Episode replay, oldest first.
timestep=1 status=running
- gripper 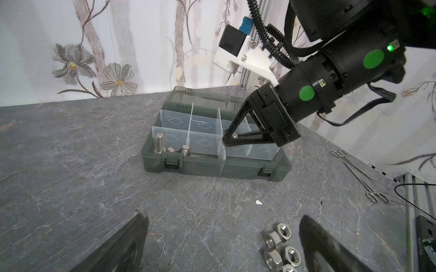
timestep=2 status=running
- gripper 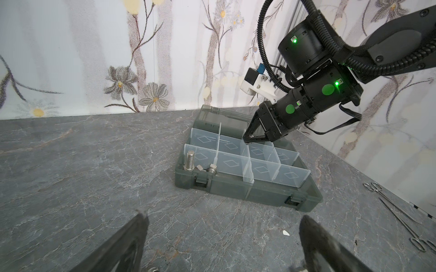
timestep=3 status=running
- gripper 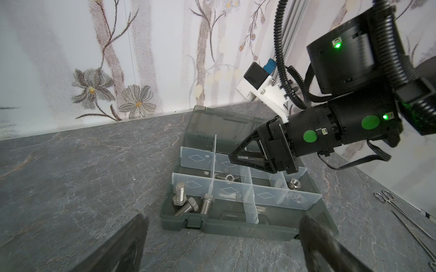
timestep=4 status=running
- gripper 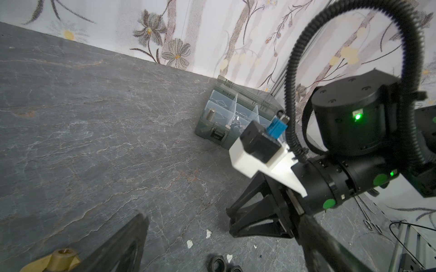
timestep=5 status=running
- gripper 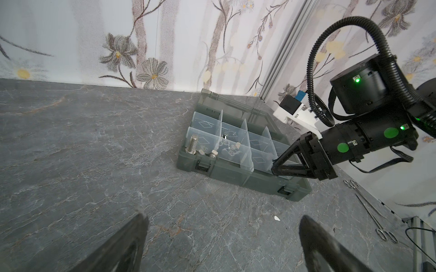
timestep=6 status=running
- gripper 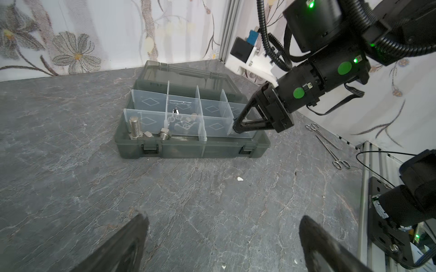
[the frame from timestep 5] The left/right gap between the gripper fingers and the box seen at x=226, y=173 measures 0.9 centimetres to the right.
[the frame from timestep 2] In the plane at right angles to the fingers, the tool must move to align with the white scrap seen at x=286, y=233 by 11.5 centimetres to the right and 18.5 centimetres down.
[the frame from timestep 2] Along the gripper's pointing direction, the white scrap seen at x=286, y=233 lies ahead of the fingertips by 10.6 centimetres.
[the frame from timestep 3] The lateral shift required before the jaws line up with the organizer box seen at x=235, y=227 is 2.1 centimetres to the right.
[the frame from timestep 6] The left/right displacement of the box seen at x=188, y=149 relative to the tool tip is 6.2 centimetres to the left.
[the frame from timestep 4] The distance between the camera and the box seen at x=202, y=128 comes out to 32.8 centimetres.
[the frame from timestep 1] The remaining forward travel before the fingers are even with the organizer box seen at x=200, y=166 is 16.5 centimetres.
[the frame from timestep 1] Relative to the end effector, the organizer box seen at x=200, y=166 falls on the left.
